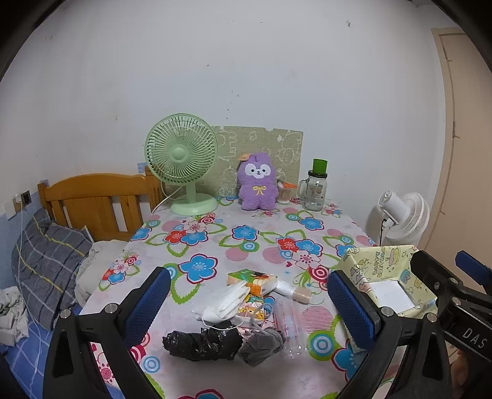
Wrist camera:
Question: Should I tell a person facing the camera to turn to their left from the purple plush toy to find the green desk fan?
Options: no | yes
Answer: no

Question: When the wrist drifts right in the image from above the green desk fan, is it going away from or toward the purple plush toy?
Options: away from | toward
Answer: toward

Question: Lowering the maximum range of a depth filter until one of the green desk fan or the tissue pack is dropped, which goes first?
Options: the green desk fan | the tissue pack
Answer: the green desk fan

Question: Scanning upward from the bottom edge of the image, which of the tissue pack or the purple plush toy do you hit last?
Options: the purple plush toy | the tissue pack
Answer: the purple plush toy

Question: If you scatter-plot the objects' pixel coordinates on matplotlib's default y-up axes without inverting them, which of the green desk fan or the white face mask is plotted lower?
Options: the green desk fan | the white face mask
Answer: the green desk fan

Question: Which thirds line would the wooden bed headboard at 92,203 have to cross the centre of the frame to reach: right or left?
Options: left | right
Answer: right

